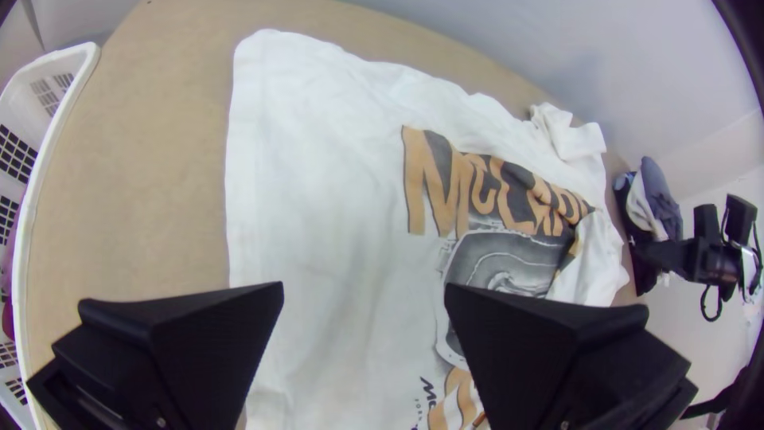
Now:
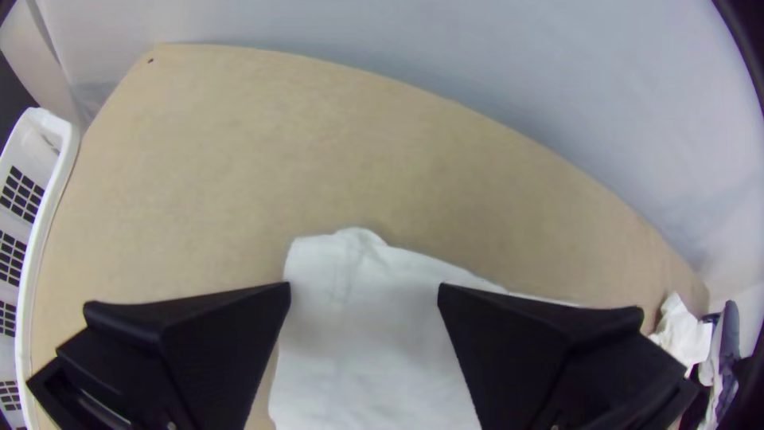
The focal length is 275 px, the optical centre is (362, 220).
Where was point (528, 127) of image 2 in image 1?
[389, 12]
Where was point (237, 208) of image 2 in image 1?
[222, 46]
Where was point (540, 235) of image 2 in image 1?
[392, 52]
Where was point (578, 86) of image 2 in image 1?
out of view
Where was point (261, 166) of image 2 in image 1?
[233, 31]
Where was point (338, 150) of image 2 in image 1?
[273, 22]
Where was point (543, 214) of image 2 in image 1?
[394, 44]
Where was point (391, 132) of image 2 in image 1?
[300, 14]
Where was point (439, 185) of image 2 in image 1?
[326, 31]
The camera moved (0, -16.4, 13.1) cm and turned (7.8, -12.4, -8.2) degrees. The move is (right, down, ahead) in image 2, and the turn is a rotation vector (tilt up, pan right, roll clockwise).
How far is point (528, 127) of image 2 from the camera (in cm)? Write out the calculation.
Same point in image 1: (389, 12)
Lens distortion: too large to triangulate
Estimated depth ≈ 21.0 cm
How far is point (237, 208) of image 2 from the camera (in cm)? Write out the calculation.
Same point in image 1: (222, 46)
Lens distortion: too large to triangulate
Estimated depth ≈ 14.6 cm
